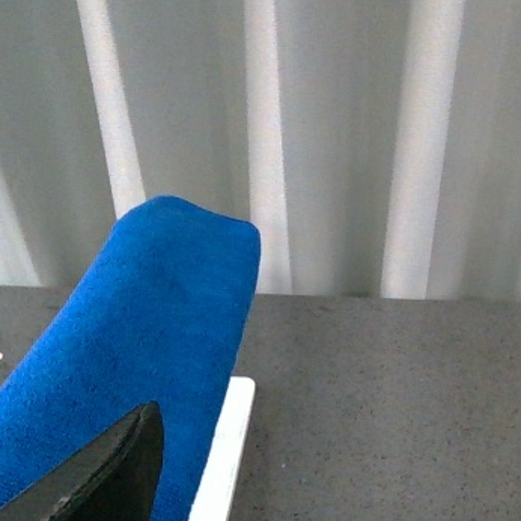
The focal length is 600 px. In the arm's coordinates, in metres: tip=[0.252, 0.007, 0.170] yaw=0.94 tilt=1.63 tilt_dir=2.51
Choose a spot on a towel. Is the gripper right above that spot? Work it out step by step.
Towel: pixel (107, 369)
Spot straight below the gripper: below the image
Gap right in the image ≈ -0.123 m
Gap up in the image ≈ 0.172 m
Image right, in the arm's axes = (cos(yaw), sin(yaw)) = (cos(0.94), sin(0.94)) = (0.590, 0.808)
Image up, in the arm's axes = (-sin(yaw), cos(yaw)) = (-0.808, 0.590)
Move = gap right × image right + gap up × image up = -0.123 × (0.590, 0.808) + 0.172 × (-0.808, 0.590) = (-0.212, 0.002) m
Target = tip + move = (0.252, 0.007) + (-0.212, 0.002) = (0.040, 0.009) m
Distance to move = √((-0.212)² + 0.002²) = 0.212 m
Lined up (within 0.02 m)? 0.212 ≥ 0.02, so no
